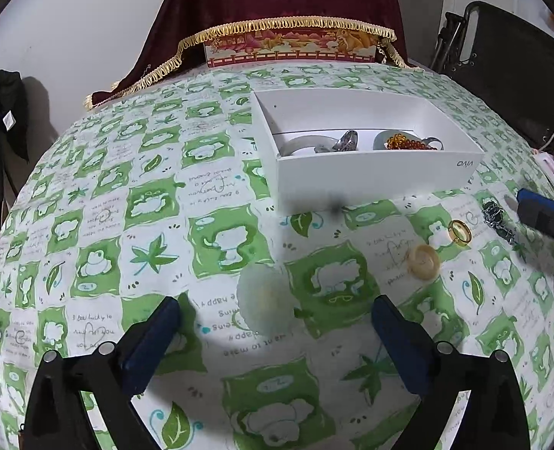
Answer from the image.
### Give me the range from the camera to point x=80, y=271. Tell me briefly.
Depth: 115 mm.

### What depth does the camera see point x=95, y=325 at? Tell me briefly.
About 95 mm.

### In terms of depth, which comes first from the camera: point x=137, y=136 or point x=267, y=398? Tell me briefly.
I'd say point x=267, y=398.

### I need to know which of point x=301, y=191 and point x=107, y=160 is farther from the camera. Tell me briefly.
Point x=107, y=160, I'd say.

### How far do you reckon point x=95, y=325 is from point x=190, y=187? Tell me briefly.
113 mm

